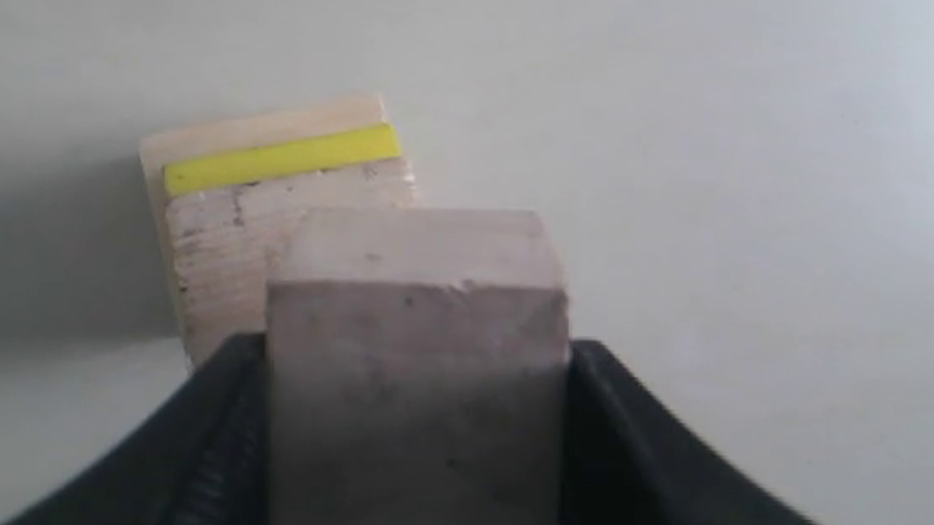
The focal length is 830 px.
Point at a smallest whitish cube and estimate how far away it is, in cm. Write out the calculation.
Pixel: (420, 320)
Endpoints: (271, 376), (564, 383)
Apparent span = √((564 - 271)² + (383 - 376)²) = 293 px
Physical span ≈ 3.7 cm
Distance = focal length · physical span / apparent span = 830 · 3.7 / 293 = 10.5 cm
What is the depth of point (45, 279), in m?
0.34
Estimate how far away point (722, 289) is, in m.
0.39
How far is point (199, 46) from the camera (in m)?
0.35
